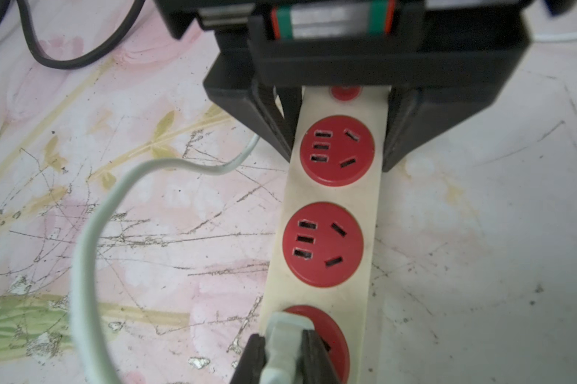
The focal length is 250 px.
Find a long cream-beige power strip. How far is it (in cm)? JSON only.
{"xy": [341, 301], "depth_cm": 11.1}
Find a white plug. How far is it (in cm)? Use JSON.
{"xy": [287, 325], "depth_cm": 9.7}
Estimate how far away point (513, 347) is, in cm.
11.5
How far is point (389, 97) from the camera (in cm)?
13.4
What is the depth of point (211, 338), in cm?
14.8
